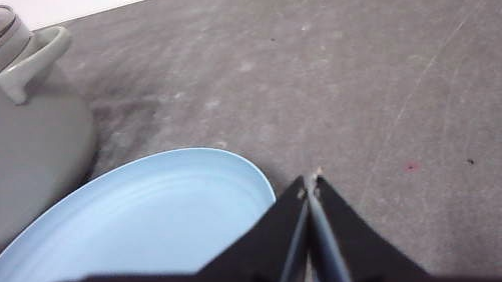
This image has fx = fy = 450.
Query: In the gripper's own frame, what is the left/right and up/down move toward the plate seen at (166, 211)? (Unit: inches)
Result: left: 3.9 in; down: 4.6 in
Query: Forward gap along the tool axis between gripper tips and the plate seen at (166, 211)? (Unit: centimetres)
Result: approx. 15.3 cm
